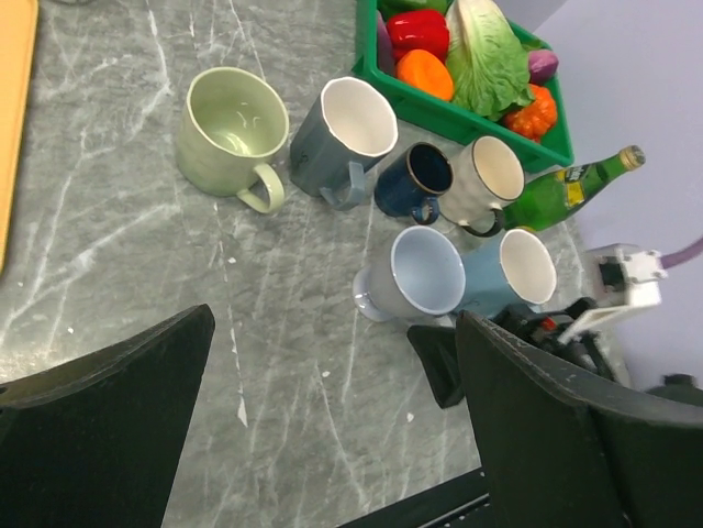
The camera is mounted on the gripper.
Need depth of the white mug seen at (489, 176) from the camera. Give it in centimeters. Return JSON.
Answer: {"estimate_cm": 50.9}
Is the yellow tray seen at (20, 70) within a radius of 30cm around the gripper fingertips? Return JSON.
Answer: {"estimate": false}
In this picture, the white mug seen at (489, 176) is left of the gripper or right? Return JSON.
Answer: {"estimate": "right"}
